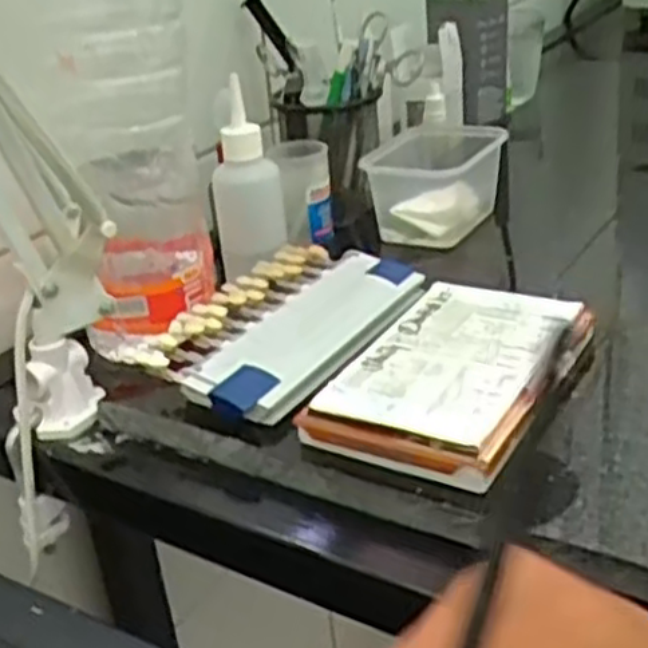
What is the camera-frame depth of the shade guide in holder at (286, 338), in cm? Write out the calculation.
Opposite edges: (203, 406), (400, 263)
Actual span across the view ≈ 13.9 cm
Span in the image = √((400 - 203)² + (406 - 263)²) = 243 px
Focal length ≈ 910 px
Distance from the camera = focal length · actual span / span in the image = 910 · 13.9 / 243 = 52.1 cm
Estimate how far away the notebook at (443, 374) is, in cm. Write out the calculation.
Opposite edges: (300, 442), (592, 316)
Actual span across the view ≈ 15.7 cm
Span in the image = √((592 - 300)² + (442 - 316)²) = 318 px
Distance from the camera = focal length · actual span / span in the image = 910 · 15.7 / 318 = 44.9 cm
